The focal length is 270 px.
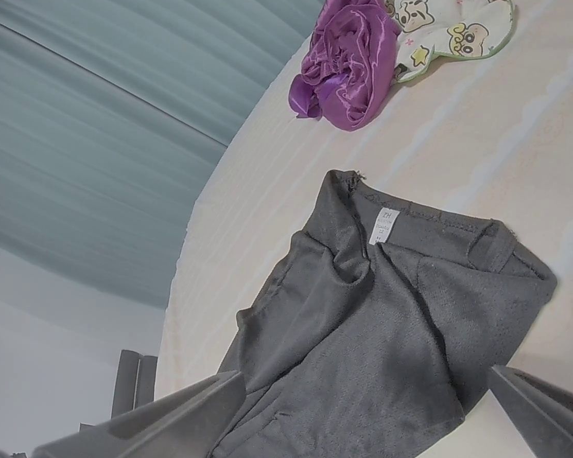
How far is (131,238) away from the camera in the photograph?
1.958m

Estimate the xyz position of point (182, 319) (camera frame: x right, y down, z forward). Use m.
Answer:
(-0.281, 0.230, 0.685)

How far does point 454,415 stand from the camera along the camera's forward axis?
0.086 m

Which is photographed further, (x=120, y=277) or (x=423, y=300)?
(x=120, y=277)

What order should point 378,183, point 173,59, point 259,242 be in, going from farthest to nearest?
point 173,59 → point 259,242 → point 378,183

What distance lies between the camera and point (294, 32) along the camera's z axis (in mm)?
1305

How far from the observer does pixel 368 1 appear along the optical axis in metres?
0.248

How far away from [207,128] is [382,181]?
5.169ft

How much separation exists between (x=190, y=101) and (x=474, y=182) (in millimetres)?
1662

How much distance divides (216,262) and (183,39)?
1356mm

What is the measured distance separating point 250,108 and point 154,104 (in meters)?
0.565

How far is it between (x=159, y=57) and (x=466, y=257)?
173.3 cm

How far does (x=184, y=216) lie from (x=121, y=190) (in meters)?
0.471

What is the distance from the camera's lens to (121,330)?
2.061 meters

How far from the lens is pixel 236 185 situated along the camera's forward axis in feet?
2.393

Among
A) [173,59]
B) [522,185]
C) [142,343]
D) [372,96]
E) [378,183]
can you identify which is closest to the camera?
[522,185]

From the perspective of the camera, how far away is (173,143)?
161.0cm

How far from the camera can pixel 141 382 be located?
72.26 inches

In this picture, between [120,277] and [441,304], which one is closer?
[441,304]

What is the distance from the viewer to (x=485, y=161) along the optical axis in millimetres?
138

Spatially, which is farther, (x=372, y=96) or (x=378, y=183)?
(x=372, y=96)

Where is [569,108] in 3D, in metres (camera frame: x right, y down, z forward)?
(0.162, -0.078, 0.093)

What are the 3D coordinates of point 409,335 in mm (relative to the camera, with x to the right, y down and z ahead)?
(63, 57, 124)
